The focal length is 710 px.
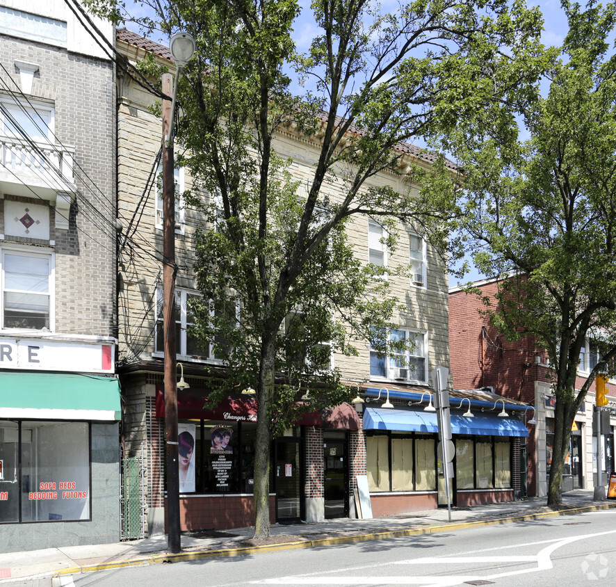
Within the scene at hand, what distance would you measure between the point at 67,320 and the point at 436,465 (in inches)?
550

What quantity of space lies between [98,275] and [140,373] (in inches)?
96.4

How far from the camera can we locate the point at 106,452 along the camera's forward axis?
15555mm

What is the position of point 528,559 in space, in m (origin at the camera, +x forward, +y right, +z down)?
(11.38, 3.53, 4.27)

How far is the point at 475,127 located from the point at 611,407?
911 inches

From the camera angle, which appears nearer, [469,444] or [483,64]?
[483,64]

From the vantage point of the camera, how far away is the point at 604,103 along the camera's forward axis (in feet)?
66.0

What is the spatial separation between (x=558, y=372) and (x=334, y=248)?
10.3 meters

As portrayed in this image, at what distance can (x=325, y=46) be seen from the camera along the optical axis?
14.8m

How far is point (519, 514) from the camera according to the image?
20422mm

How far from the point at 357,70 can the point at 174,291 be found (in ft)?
19.7

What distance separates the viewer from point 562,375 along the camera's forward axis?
2280cm

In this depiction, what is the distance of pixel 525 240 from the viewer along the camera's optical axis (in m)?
21.5

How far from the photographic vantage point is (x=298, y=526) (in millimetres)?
18312

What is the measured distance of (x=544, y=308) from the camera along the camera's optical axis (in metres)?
22.7

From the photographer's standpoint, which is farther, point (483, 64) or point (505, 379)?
point (505, 379)

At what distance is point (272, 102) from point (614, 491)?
1980cm

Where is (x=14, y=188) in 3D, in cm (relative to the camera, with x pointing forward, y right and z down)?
(1507, -623, -222)

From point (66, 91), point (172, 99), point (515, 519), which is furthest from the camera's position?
point (515, 519)

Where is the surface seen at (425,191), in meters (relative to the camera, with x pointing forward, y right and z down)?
(15.76, 2.60, -2.26)

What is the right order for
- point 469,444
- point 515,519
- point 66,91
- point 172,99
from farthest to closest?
point 469,444 > point 515,519 > point 66,91 > point 172,99

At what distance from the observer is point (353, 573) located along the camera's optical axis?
1071 cm
